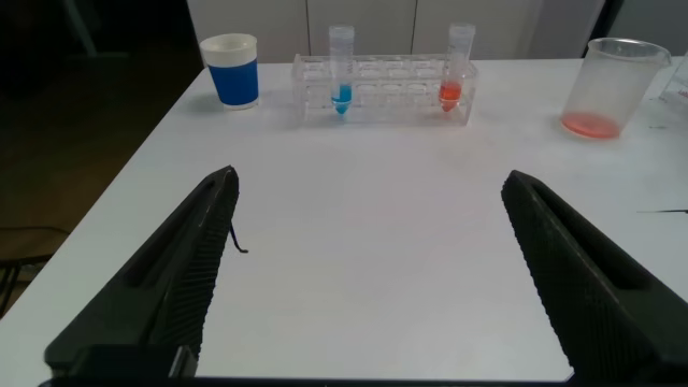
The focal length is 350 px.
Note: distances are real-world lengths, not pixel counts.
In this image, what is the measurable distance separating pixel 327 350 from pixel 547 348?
0.157m

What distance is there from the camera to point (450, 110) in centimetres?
47.5

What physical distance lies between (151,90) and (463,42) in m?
2.551

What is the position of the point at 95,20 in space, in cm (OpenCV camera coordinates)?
(-216.1, -152.8, 306.9)

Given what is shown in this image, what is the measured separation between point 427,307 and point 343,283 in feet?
0.227

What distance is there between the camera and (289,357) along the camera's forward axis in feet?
0.803

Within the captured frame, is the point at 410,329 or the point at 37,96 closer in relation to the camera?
the point at 410,329

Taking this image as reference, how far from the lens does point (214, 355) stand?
247mm

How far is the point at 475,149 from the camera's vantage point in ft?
1.410

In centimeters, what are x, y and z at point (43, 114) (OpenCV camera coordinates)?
(-188.5, -49.9, 220.6)

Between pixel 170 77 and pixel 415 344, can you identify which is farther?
pixel 170 77

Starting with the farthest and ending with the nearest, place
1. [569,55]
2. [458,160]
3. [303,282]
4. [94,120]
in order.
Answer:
1. [94,120]
2. [569,55]
3. [458,160]
4. [303,282]

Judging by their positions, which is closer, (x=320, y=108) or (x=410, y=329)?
(x=410, y=329)

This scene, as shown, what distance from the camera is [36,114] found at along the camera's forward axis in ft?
7.242

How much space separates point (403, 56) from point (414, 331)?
0.382 meters

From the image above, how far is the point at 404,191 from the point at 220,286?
8.08 inches

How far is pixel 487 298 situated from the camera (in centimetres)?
27.6

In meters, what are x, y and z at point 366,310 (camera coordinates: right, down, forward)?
(0.022, 0.092, 0.271)

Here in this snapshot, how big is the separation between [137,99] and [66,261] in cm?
242.5

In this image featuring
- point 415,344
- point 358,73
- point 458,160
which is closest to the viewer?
point 415,344

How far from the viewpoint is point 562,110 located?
470mm

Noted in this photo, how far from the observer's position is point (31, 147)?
1914 millimetres

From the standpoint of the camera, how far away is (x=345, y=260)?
0.307 m
